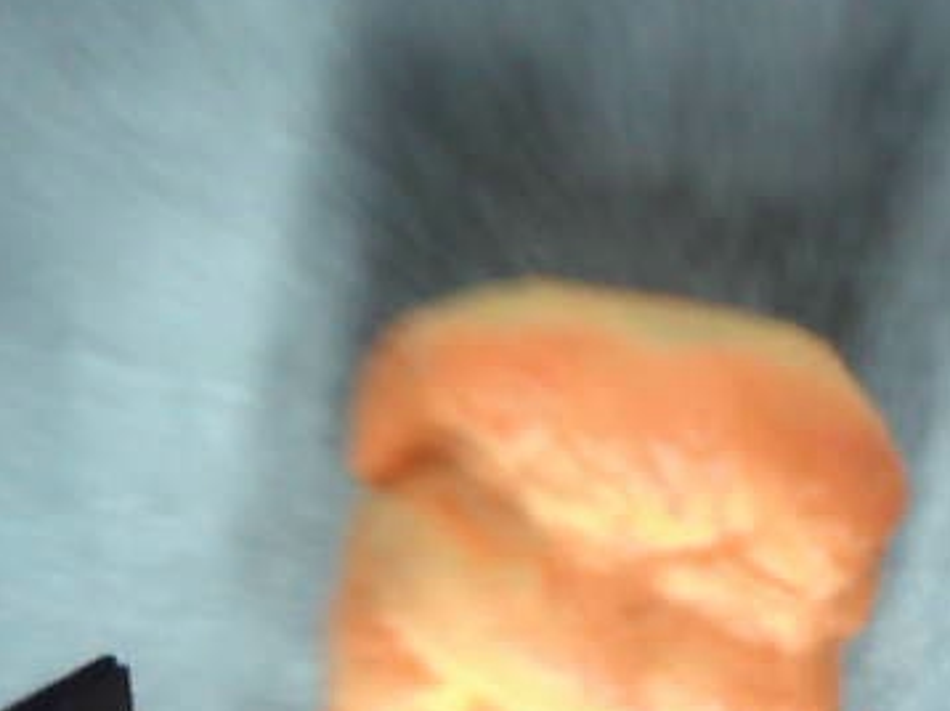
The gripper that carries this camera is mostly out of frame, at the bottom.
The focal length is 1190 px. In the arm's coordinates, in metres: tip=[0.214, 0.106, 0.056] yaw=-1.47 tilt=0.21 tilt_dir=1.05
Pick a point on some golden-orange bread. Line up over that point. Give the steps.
Golden-orange bread: pixel (595, 651)
Where the gripper would land: (572, 692)
Gap right in the picture ≈ 0.001 m
Gap up in the picture ≈ 0.005 m
Picture right, in the arm's axes = (cos(yaw), sin(yaw)) = (cos(-1.47), sin(-1.47)) = (0.101, -0.995)
Picture up, in the arm's axes = (-sin(yaw), cos(yaw)) = (0.995, 0.101)
Move = gap right × picture right + gap up × picture up = 0.001 × (0.101, -0.995) + 0.005 × (0.995, 0.101) = (0.005, 0.000) m
Goal = tip + move = (0.214, 0.106) + (0.005, 0.000) = (0.219, 0.106) m
Length of the move = √(0.005² + 0.000²) = 0.005 m
Lined up before the move (within 0.02 m)? 0.005 < 0.02, so yes
